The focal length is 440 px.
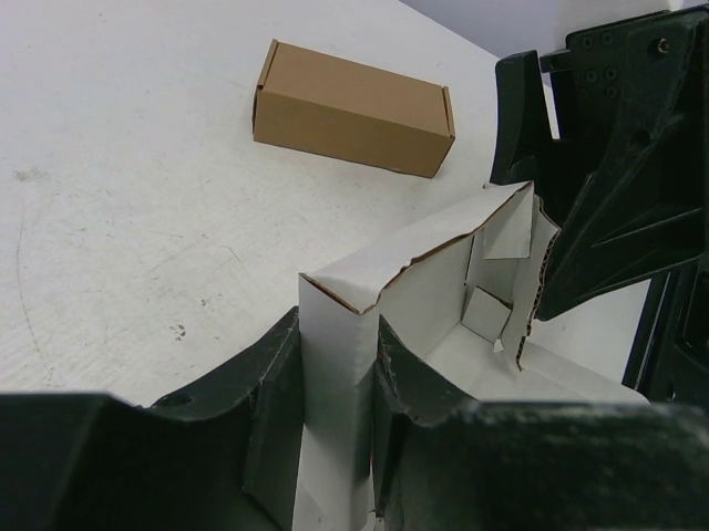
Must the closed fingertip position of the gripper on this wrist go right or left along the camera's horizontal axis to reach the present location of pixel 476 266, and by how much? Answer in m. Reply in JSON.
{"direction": "right", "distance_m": 0.067}

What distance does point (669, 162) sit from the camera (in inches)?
6.87

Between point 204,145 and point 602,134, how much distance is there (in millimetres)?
312

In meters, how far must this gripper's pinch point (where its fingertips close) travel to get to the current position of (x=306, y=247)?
0.198

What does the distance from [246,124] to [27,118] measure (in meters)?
0.177

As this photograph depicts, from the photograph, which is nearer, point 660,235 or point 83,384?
point 660,235

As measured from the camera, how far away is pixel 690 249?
18.2 cm

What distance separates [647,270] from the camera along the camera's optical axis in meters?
0.185

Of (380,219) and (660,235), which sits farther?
(380,219)

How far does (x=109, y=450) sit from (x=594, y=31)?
0.224m

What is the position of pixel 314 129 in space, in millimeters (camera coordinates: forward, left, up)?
(392, 34, 127)

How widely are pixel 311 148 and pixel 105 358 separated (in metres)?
0.251

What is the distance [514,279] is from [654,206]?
6.5 centimetres

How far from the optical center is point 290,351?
10.8 centimetres

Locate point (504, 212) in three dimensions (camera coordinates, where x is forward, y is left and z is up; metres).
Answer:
(0.195, -0.068, 0.026)

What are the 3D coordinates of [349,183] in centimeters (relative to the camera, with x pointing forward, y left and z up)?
(40.1, 0.3, 8.0)

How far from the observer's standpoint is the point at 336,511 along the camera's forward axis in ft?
0.434

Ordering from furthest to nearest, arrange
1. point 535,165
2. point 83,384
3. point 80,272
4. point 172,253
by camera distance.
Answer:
point 172,253 → point 80,272 → point 83,384 → point 535,165

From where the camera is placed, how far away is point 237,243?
0.328 m

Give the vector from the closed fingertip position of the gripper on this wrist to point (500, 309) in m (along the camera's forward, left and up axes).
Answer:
(0.069, -0.079, -0.002)

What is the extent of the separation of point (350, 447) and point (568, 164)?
179mm

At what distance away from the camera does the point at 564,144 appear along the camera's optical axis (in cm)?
21.6

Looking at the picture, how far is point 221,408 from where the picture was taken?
0.067 metres

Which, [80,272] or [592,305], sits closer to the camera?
[80,272]

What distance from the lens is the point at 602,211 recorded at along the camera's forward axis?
175mm

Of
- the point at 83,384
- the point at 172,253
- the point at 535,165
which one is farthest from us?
the point at 172,253

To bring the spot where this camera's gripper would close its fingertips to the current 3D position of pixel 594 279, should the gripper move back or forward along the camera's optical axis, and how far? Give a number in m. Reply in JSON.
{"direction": "forward", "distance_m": 0.038}
